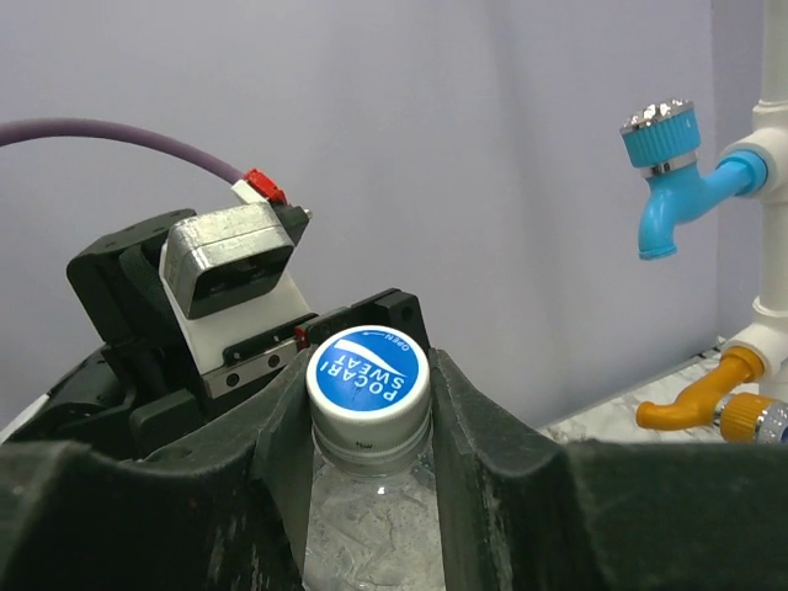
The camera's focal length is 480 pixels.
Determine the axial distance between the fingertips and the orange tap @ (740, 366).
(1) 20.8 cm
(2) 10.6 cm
(2) 10.6 cm
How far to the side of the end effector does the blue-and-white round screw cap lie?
Left: 0.2 cm.
